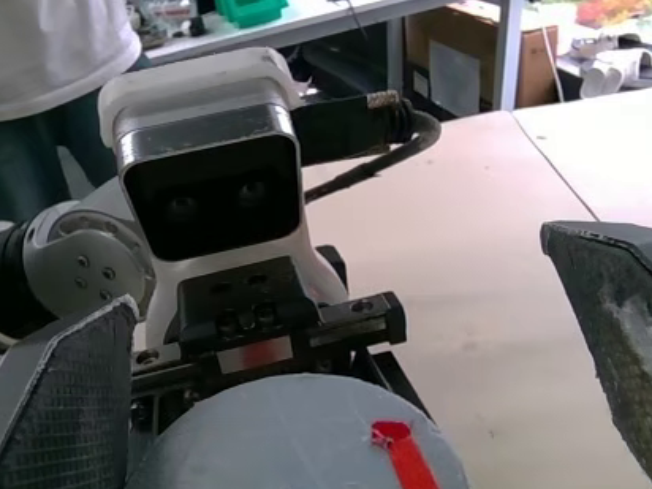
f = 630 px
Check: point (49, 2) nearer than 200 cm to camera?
Yes
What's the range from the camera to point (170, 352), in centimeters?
15.3 cm
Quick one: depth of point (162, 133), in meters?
0.133 m
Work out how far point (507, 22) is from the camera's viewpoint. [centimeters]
136.2 cm
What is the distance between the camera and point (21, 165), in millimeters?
940 mm
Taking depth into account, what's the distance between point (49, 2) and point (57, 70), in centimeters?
9.7 cm
